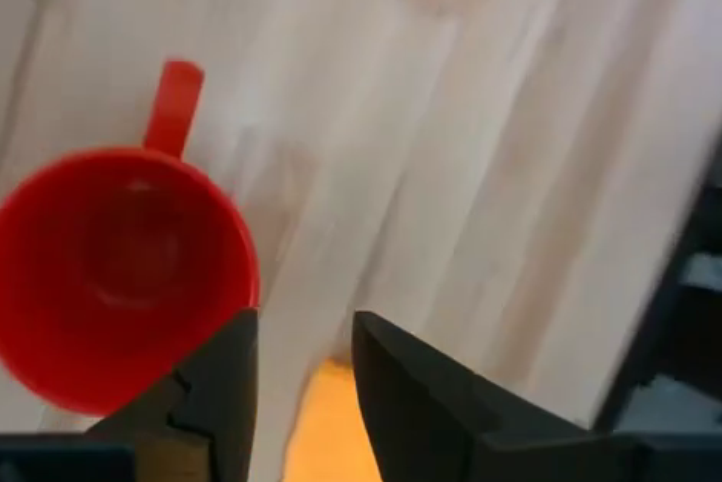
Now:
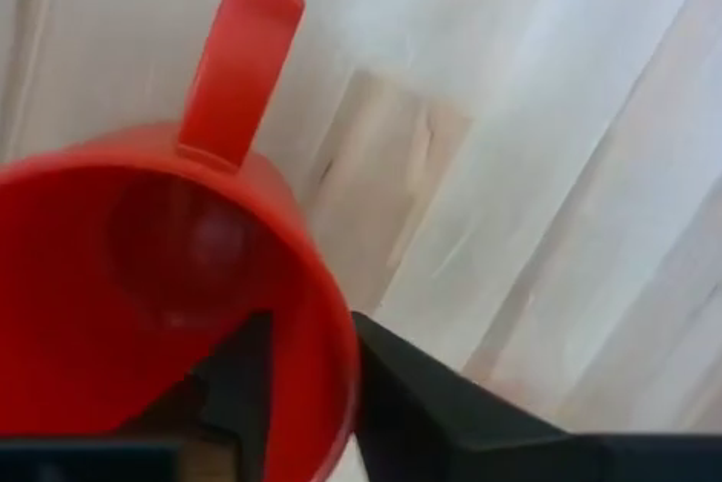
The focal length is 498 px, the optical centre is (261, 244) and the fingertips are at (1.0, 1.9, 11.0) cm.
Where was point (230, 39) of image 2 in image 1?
[163, 102]
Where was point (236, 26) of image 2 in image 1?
[167, 96]
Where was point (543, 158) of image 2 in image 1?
[370, 173]
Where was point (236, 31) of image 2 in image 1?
[167, 98]
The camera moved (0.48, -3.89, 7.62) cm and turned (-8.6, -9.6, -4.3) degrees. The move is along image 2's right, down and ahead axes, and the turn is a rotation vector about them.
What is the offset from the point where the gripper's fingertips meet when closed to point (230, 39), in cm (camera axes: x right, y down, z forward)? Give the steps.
Same point in image 1: (163, 102)
Lens distortion: small
With the camera's turn undone = (163, 102) rotated by (8.6, 9.6, 4.3) degrees = (259, 16)
Parallax in x = 259 - 230 = 29 px
Pixels from centre = 259 - 261 = -2 px
Depth = (focal length * move right - pixels from centre * move ahead) / parallax = (498 * 0.48 - (-2) * 7.62) / 29 = (239.04 - (-15.24)) / 29 = 254.28 / 29 = 8.8 cm
Right of the camera = (x - centre x) * depth / focal length = (230 - 261) * 8.8 / 498 = -0.5 cm
Down from the camera = (y - centre y) * depth / focal length = (39 - 244) * 8.8 / 498 = -3.6 cm
From the fingertips = (right, down, depth) - fingertips = (-0.5, -3.6, 8.8) - (1.0, 1.9, 11.0) = (-1.5, -5.5, -2.2) cm
Between the fingers? no
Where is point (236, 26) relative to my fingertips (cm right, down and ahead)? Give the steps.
Same point in image 1: (167, 96)
Lens distortion: small
With the camera's turn undone = (167, 96) rotated by (8.6, 9.6, 4.3) degrees = (263, 9)
Parallax in x = 263 - 236 = 27 px
Pixels from centre = 263 - 261 = 2 px
Depth = (focal length * move right - pixels from centre * move ahead) / parallax = (498 * 0.48 - 2 * 7.62) / 27 = (239.04 - 15.24) / 27 = 223.8 / 27 = 8.3 cm
Right of the camera = (x - centre x) * depth / focal length = (236 - 261) * 8.3 / 498 = -0.4 cm
Down from the camera = (y - centre y) * depth / focal length = (26 - 244) * 8.3 / 498 = -3.6 cm
From the fingertips = (right, down, depth) - fingertips = (-0.4, -3.6, 8.3) - (1.0, 1.9, 11.0) = (-1.4, -5.5, -2.7) cm
Between the fingers? no
